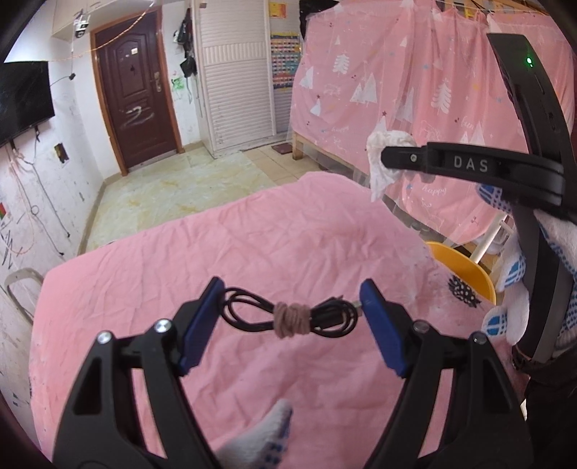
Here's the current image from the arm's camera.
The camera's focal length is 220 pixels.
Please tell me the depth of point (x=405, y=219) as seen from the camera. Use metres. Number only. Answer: 1.27
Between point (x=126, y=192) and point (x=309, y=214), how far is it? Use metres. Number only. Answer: 2.50
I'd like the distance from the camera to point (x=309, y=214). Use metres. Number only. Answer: 0.29
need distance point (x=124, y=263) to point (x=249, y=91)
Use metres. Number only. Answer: 2.36
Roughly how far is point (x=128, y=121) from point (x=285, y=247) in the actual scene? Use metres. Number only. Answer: 2.93
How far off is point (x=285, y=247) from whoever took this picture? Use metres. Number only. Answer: 0.25
